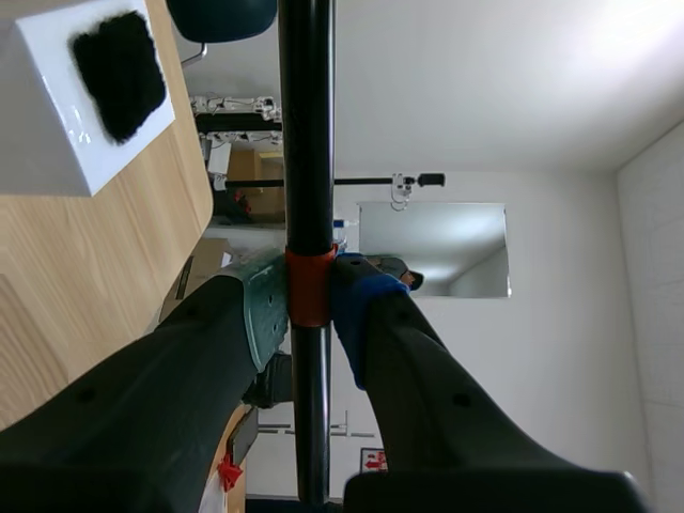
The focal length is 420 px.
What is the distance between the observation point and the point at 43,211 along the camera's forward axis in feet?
1.131

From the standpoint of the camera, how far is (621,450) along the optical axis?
97.93 inches

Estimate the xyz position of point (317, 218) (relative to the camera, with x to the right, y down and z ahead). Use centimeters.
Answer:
(-0.8, -0.9, 11.2)

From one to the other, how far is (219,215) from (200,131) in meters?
0.679

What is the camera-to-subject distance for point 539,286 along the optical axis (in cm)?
266.0

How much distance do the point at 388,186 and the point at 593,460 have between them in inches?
83.48

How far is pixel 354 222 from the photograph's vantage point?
9.136 ft

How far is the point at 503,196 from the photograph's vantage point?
9.050 ft

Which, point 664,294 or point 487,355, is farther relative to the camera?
point 487,355

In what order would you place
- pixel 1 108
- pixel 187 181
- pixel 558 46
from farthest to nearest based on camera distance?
pixel 558 46
pixel 187 181
pixel 1 108

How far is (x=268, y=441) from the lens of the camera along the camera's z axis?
2437 millimetres

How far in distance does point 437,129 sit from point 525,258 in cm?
104.7

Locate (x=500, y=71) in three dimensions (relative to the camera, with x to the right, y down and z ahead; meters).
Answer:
(0.643, -0.775, 1.758)

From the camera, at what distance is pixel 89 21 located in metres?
0.281

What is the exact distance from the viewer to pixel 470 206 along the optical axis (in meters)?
2.777

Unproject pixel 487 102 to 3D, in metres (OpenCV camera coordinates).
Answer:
(0.664, -0.726, 1.989)

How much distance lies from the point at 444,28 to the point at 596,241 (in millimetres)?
1844

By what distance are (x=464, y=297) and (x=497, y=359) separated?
0.435m

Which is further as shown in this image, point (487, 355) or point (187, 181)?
point (487, 355)

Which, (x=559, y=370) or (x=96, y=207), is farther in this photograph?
(x=559, y=370)

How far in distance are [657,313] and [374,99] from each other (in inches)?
77.43

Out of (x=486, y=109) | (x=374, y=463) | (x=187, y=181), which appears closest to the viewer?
(x=187, y=181)

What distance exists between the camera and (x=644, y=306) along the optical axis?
243.8 centimetres
